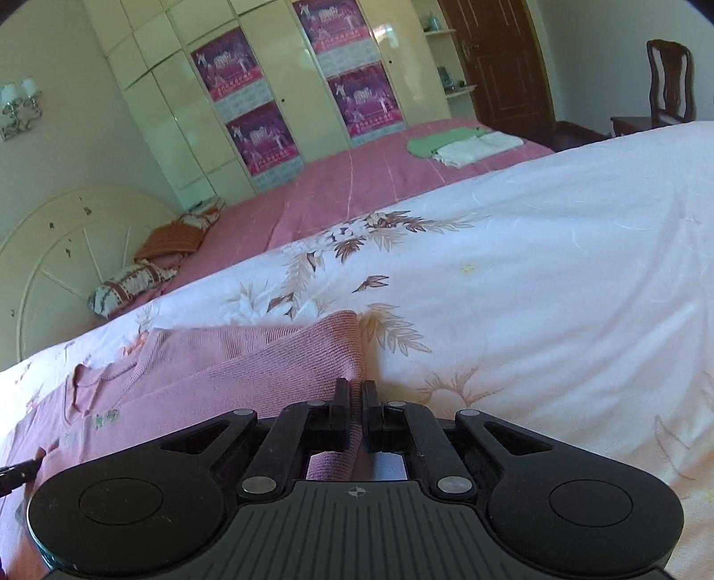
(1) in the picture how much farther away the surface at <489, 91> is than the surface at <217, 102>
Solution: 0.35 meters
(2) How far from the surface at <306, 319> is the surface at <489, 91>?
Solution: 2.84 meters
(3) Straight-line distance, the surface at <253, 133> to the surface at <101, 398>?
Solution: 2.19 meters
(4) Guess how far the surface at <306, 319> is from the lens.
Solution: 0.21 meters
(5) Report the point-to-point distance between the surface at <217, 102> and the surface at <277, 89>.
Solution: 0.42 meters
